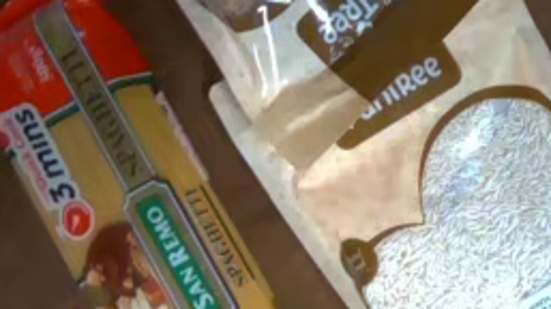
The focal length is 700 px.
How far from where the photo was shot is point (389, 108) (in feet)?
1.109

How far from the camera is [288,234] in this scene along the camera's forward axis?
14.42 inches

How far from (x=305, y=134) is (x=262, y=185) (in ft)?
0.147

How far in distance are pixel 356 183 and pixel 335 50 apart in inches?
2.52

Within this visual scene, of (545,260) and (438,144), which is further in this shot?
(438,144)

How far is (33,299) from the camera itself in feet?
1.341

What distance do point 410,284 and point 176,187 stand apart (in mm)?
125

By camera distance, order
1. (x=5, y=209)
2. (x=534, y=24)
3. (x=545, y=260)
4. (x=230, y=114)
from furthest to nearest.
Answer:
(x=5, y=209), (x=230, y=114), (x=534, y=24), (x=545, y=260)

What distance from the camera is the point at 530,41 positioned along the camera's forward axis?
329mm

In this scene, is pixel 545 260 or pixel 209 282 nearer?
pixel 545 260

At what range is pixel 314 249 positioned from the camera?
13.70 inches

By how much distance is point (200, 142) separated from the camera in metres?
0.383

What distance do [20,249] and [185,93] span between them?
5.07 inches

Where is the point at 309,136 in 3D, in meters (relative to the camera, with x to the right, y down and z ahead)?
(0.018, -0.008, 0.342)

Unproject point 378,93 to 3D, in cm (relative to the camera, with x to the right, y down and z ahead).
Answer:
(5.0, -2.9, 33.7)

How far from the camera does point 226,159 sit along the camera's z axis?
37.9 cm

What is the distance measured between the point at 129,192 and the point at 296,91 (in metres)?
0.097

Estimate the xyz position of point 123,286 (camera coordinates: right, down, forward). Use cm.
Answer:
(-7.3, 6.5, 35.5)

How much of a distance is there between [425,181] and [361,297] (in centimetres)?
6.5

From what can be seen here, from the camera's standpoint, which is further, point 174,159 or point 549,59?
point 174,159

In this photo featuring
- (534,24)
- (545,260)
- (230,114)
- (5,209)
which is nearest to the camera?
(545,260)

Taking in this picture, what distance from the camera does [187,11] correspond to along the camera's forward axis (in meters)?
0.354

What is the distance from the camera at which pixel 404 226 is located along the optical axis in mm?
328
